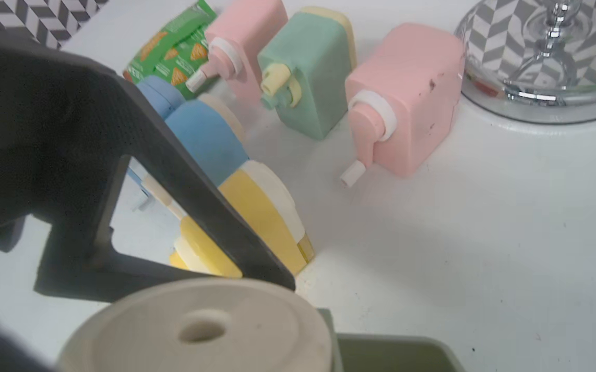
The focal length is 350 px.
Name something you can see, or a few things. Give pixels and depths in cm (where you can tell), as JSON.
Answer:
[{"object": "yellow sharpener", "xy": [257, 207]}, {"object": "blue sharpener", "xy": [202, 131], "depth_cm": 24.3}, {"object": "green sharpener", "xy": [306, 71], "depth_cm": 25.9}]

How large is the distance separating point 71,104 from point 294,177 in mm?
216

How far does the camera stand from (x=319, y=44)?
0.258 m

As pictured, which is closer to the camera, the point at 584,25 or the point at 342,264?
the point at 342,264

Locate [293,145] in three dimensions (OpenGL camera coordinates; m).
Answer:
(-0.006, 0.033, -0.315)

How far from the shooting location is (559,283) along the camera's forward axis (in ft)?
0.754

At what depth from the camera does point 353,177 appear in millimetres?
281

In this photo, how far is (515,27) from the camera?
322mm

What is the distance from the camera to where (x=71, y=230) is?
94mm

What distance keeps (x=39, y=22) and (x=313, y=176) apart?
563 mm

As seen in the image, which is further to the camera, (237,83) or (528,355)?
(237,83)

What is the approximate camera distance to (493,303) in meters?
0.228

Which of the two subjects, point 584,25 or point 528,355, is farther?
point 584,25

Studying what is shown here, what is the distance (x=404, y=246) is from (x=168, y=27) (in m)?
0.342

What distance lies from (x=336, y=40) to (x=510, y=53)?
5.70 inches

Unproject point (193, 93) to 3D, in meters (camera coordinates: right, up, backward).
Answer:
(-0.116, 0.094, -0.372)

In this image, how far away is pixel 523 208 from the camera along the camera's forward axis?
258 millimetres

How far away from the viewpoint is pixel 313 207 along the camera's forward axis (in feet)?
0.915
